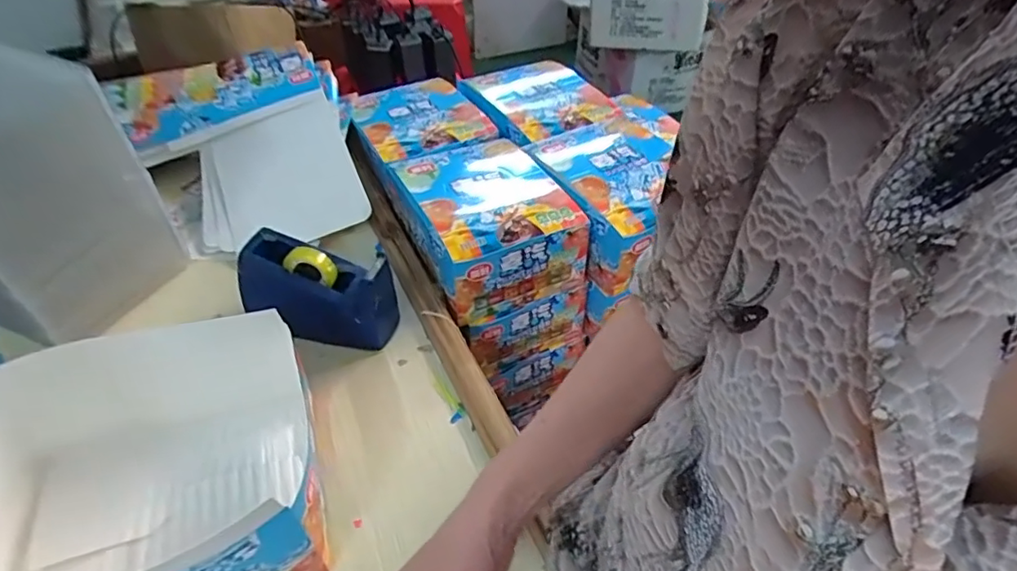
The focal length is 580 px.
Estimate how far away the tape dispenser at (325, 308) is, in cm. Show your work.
Opposite edges: (236, 271), (399, 308)
Actual span ≈ 15.1 cm
Span in pixels = √((399 − 236)² + (308 − 271)²) = 167 px
Depth = focal length × actual span / span in pixels = 580 × 15.1 / 167 = 52.4 cm
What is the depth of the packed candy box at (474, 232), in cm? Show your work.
Opposite edges: (462, 146), (519, 307)
Actual span ≈ 19.3 cm
Span in pixels = √((519 − 462)² + (307 − 146)²) = 171 px
Depth = focal length × actual span / span in pixels = 580 × 19.3 / 171 = 65.5 cm
